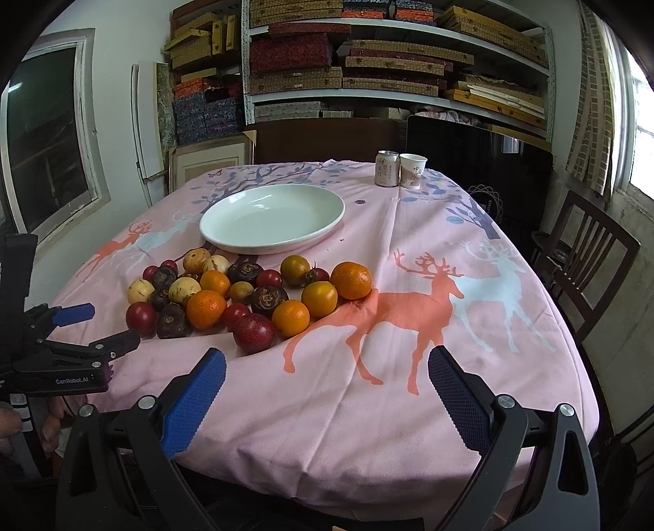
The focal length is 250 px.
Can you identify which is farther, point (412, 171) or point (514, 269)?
point (412, 171)

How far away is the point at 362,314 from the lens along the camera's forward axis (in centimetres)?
26.2

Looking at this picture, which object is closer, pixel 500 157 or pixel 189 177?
pixel 500 157

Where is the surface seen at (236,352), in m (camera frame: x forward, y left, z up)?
(0.222, 0.089, -0.071)

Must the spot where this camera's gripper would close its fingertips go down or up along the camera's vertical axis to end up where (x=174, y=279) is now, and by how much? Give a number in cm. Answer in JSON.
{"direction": "up", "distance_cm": 3.6}

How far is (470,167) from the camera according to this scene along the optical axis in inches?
43.99

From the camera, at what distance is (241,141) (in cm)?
125.7

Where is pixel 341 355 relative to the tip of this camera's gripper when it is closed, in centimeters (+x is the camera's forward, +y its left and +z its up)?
(9.0, -1.1, -3.3)

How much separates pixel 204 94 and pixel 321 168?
4.223 feet

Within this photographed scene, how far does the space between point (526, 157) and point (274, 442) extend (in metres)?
1.663

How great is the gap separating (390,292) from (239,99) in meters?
1.595

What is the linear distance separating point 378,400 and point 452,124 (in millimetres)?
1371

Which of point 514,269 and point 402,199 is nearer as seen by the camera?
point 514,269

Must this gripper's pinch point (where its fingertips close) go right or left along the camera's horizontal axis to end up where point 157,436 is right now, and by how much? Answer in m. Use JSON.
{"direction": "left", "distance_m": 0.050}

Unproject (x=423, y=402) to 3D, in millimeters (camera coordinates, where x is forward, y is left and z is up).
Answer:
(176, -76, -100)

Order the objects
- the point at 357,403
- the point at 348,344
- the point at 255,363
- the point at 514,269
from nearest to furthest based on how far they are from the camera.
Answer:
the point at 357,403 → the point at 255,363 → the point at 348,344 → the point at 514,269

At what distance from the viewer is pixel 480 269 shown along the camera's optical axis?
1.059ft

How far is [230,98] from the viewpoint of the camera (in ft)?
3.959

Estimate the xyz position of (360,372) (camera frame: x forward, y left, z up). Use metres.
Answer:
(0.204, -0.027, -0.080)

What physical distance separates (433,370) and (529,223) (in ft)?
5.429

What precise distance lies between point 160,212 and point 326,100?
1.213 m

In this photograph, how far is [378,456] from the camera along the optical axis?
141mm

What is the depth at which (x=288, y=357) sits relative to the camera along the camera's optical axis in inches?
8.48

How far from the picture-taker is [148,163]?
1208 millimetres

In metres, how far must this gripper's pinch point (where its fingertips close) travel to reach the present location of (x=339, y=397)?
0.079

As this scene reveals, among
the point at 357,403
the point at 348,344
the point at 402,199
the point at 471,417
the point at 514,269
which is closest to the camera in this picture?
the point at 471,417

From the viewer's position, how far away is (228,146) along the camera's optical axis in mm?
1272
